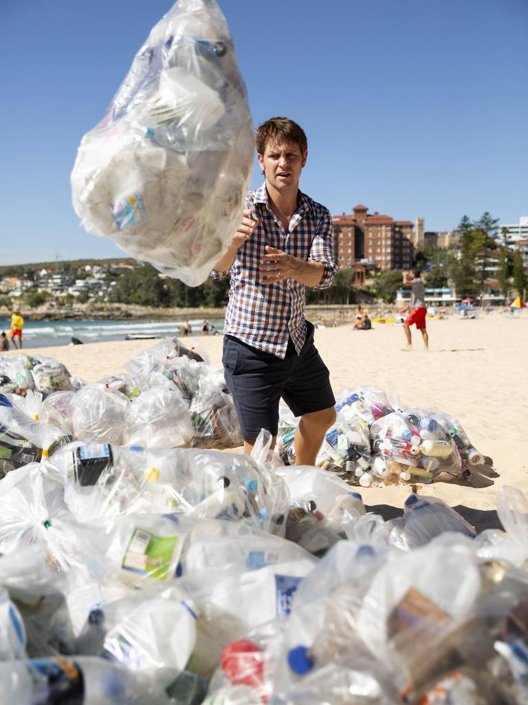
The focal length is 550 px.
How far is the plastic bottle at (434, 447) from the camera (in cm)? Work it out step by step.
Edge pixels: (419, 446), (452, 451)
True size ≈ 20.4 cm
Size in pixels = √((452 − 419)² + (451 − 446)²) = 33 px
Distance = focal length × true size ÷ size in pixels = 550 × 20.4 ÷ 33 = 340.0 cm
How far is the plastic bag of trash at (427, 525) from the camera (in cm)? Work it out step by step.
Edge pixels: (388, 541), (472, 526)
True size ≈ 29.7 cm
Size in pixels = √((472 − 388)² + (541 − 526)²) = 85 px
Distance = focal length × true size ÷ size in pixels = 550 × 29.7 ÷ 85 = 192.2 cm
